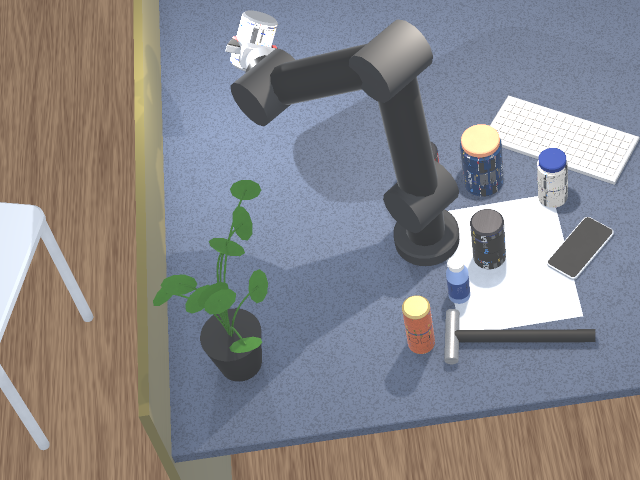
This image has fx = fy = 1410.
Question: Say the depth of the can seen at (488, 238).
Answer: approx. 274 cm

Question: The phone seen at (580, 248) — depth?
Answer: approx. 282 cm

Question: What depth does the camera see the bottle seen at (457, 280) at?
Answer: approx. 273 cm

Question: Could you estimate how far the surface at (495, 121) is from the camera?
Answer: approx. 304 cm

